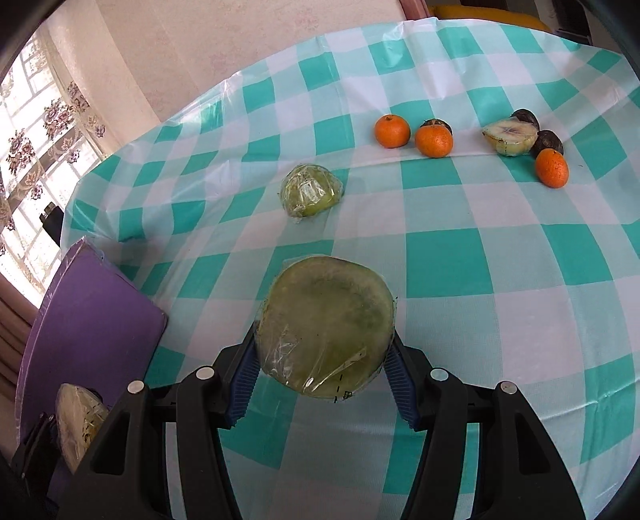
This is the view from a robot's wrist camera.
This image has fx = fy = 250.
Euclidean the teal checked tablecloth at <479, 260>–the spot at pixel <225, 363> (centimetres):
15.7
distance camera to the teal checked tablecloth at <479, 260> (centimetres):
13.9
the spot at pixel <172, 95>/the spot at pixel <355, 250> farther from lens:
spot at pixel <172, 95>
